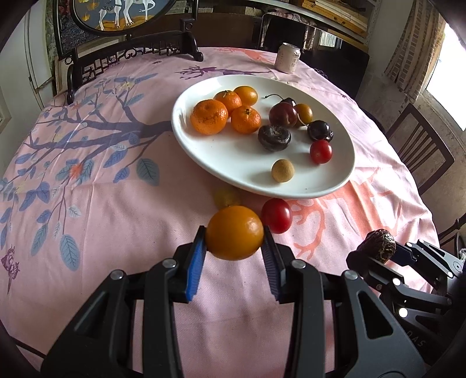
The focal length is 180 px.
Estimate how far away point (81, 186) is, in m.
0.15
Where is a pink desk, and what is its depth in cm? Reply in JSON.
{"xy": [116, 232], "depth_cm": 13.7}
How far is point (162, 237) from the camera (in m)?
0.14
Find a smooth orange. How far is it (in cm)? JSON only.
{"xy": [234, 237], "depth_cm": 9.9}
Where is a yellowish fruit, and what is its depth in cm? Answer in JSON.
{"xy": [226, 197], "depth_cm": 15.4}
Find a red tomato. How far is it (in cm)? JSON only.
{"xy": [277, 216], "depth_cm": 14.7}
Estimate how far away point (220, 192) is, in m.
0.16
